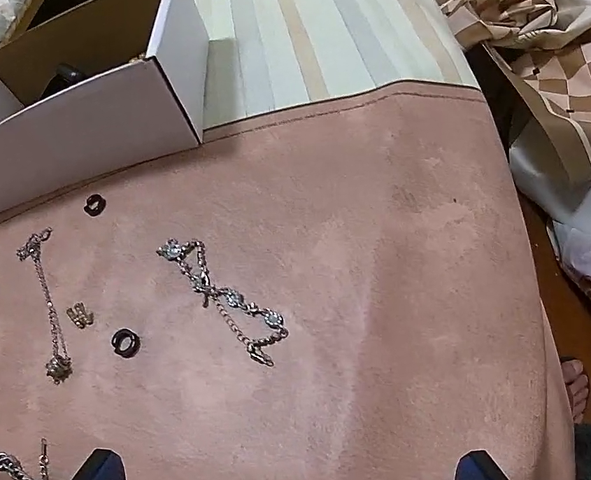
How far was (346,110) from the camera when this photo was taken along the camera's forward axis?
23.7cm

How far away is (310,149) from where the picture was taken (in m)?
0.23

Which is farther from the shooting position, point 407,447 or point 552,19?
point 552,19

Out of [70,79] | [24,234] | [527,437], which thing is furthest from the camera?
[70,79]

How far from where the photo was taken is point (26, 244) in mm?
236

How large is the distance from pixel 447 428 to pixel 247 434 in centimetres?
8.1

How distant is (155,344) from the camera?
18.7cm

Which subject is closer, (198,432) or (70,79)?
(198,432)

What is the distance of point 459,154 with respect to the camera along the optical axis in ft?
0.70

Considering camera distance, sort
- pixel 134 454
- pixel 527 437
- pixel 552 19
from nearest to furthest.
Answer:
1. pixel 527 437
2. pixel 134 454
3. pixel 552 19

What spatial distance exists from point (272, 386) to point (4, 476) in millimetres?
159

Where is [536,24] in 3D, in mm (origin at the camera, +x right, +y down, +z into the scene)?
(362, -356, 535)

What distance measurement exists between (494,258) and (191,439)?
0.513ft

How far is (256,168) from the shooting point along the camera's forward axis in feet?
0.74

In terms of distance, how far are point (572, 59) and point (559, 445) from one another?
2.071 ft

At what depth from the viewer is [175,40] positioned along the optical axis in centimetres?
21.2

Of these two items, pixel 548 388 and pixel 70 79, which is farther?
pixel 70 79

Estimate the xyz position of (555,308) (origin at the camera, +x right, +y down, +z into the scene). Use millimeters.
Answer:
(403, 86, 576)

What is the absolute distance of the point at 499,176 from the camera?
0.21 m

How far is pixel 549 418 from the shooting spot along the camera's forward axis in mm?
150

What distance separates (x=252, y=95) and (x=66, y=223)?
0.14 meters

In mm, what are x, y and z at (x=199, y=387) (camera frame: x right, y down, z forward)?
(-41, 62, 174)

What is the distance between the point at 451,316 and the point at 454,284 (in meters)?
0.01
